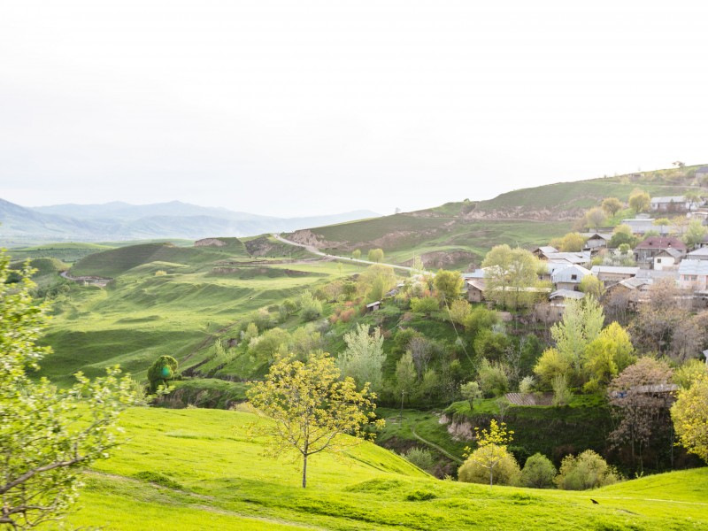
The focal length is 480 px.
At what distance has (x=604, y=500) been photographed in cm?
2946

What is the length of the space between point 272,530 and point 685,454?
46386 mm

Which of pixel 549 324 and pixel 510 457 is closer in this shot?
pixel 510 457

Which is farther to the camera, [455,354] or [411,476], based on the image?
[455,354]

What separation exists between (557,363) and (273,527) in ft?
160

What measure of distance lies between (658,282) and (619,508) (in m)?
64.6

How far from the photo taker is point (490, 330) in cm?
7470

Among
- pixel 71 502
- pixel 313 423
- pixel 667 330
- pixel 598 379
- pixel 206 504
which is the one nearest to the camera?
pixel 71 502

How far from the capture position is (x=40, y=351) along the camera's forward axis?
1316 centimetres

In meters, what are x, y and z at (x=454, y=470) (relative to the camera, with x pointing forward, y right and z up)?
(53.65, 11.11, -22.72)

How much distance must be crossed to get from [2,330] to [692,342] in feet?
240

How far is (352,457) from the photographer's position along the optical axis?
144 feet

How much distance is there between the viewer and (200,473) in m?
30.6

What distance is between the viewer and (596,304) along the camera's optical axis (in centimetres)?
7240

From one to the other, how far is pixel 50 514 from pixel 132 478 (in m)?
16.9

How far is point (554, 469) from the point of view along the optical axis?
48.4 metres

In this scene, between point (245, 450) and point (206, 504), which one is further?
point (245, 450)

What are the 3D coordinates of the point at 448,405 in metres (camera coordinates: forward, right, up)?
(66.60, 12.95, -19.32)

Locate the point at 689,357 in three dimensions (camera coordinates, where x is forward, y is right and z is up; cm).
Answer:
(6146, 4207, -1150)

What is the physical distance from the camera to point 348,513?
24.4m

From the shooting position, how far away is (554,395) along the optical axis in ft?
197

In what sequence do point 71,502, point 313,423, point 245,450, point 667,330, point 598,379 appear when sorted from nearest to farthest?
1. point 71,502
2. point 313,423
3. point 245,450
4. point 598,379
5. point 667,330

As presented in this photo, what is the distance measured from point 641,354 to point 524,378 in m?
15.7
